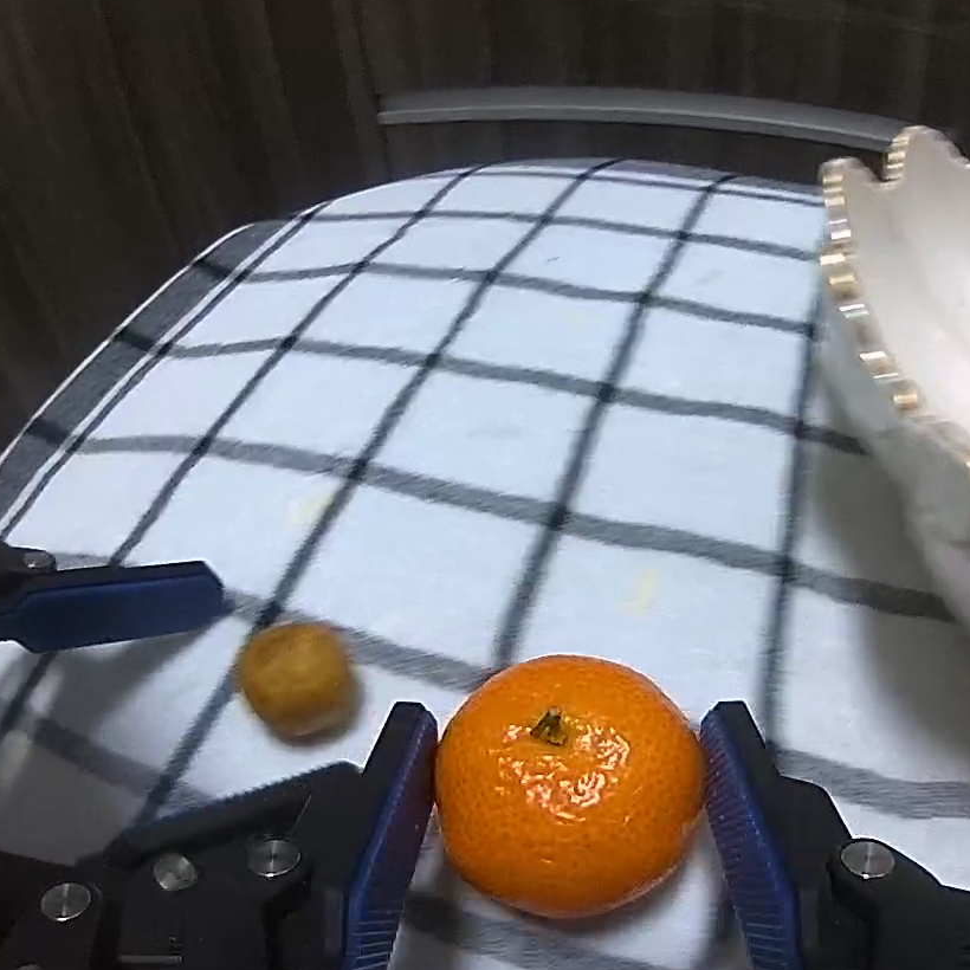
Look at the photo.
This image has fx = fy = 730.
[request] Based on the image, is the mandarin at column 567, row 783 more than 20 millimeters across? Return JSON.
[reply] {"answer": true}
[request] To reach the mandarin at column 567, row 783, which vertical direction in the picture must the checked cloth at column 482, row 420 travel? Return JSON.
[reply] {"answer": "down"}
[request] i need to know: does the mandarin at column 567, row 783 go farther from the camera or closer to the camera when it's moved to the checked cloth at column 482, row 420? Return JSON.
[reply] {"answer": "farther"}
